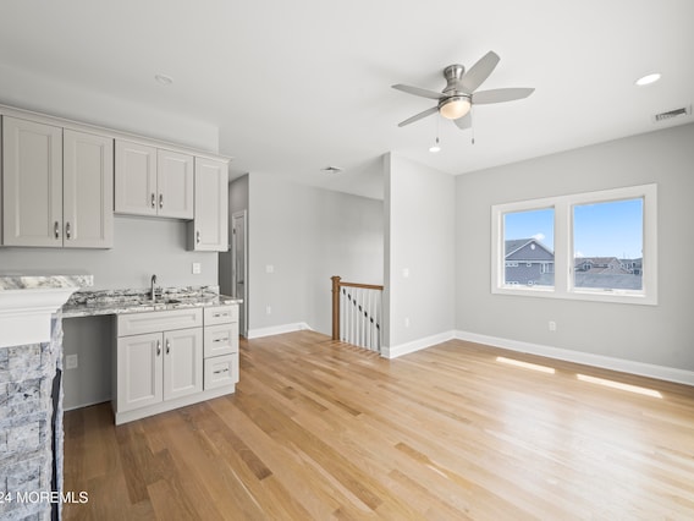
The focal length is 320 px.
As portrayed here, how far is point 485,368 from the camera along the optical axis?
12.3ft

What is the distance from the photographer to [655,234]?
3.40 metres

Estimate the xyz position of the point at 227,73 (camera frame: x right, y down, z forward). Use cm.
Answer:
(-93, -146, 254)

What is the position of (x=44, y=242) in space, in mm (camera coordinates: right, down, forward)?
(-2282, -136, 2504)

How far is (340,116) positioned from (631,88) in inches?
99.9

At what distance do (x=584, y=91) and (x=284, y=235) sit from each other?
14.9 feet

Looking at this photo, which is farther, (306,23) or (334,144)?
(334,144)

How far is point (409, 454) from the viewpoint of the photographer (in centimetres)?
213

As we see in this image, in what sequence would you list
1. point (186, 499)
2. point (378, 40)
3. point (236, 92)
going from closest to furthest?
point (186, 499) < point (378, 40) < point (236, 92)

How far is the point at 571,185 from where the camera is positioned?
4.02 meters

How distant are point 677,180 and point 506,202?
5.94 ft

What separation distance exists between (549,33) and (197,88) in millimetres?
2671

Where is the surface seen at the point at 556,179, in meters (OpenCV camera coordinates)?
(2.82, -1.09, 4.15)

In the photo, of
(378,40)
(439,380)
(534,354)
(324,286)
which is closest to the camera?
(378,40)

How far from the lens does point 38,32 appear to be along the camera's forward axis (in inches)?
83.0

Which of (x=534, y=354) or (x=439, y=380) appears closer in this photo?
(x=439, y=380)

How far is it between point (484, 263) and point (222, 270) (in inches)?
188

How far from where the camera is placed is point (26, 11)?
193 cm

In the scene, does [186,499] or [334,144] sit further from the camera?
[334,144]

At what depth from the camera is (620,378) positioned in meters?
3.40

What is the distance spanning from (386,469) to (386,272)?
2593mm

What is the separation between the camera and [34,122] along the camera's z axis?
2472 millimetres

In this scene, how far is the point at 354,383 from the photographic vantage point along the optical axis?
336 centimetres
